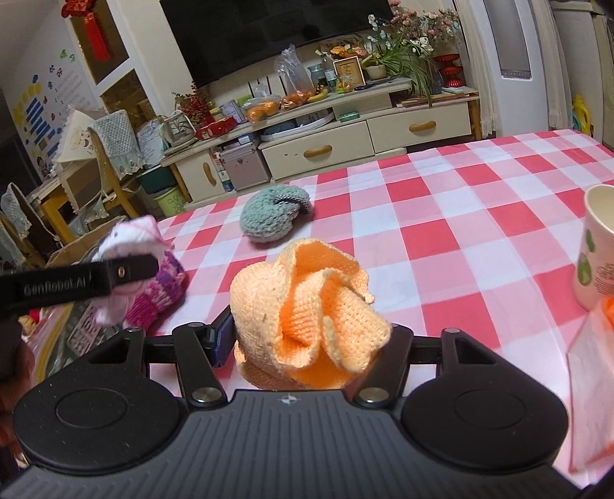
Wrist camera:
<question>For the log: distance between the spot at pixel (265,247) and the spot at pixel (142,186) in mm? Roughly is fine.</question>
<answer>The spot at pixel (142,186) lies at a distance from the spot at pixel (265,247) of about 1640 millimetres.</answer>
<question>Which of the spot at pixel (265,247) and the spot at pixel (135,263) is the camera farther from?</question>
<answer>For the spot at pixel (265,247) versus the spot at pixel (135,263), the deeper object is the spot at pixel (265,247).</answer>
<question>What distance separates the spot at pixel (142,186) from the camera in mm? Roughly is fine.</question>
<answer>Seen from the camera, the spot at pixel (142,186) lies at a depth of 1655 millimetres.</answer>
<question>what is distance of the spot at pixel (108,179) to the camera
Measure in mm. Roughly is fine.</question>
<answer>From the viewpoint of this photo, the spot at pixel (108,179) is 1398 millimetres away.</answer>
<question>The spot at pixel (140,226) or the spot at pixel (213,272): which one is nearer the camera?</question>
<answer>Of the spot at pixel (140,226) and the spot at pixel (213,272), the one in front from the camera's view is the spot at pixel (140,226).</answer>
